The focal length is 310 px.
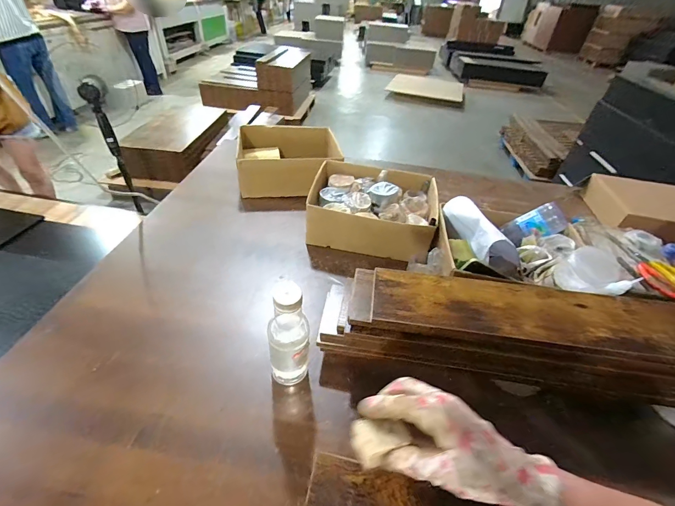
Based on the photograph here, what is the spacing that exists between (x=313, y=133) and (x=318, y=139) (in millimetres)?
26

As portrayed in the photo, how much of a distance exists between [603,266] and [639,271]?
136 millimetres

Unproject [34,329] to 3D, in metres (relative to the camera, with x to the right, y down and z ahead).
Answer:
(-0.542, 0.137, 0.561)

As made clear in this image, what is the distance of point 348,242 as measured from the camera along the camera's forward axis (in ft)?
2.562

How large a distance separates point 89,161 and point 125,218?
108.4 centimetres

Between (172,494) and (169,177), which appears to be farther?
(169,177)

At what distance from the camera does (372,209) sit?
0.812m

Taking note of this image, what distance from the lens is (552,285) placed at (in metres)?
0.657

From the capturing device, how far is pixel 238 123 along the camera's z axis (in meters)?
2.462

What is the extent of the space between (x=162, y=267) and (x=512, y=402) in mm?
758

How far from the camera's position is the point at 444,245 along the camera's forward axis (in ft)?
2.202

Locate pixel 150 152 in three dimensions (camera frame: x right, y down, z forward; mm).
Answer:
(-1238, -662, 2069)

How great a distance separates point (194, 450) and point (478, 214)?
64.9cm

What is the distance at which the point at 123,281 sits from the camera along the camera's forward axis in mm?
666

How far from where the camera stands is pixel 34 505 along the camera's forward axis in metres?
0.399

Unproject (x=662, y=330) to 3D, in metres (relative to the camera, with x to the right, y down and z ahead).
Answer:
(0.494, 0.117, 0.478)

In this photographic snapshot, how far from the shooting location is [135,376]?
533 millimetres

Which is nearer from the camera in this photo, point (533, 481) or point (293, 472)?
point (533, 481)

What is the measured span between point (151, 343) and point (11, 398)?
0.625ft

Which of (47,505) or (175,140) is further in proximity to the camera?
(175,140)

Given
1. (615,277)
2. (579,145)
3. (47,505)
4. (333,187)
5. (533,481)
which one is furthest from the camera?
(579,145)

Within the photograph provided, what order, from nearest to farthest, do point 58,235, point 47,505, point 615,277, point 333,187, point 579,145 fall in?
point 47,505 < point 615,277 < point 333,187 < point 58,235 < point 579,145

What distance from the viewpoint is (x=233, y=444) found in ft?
1.537
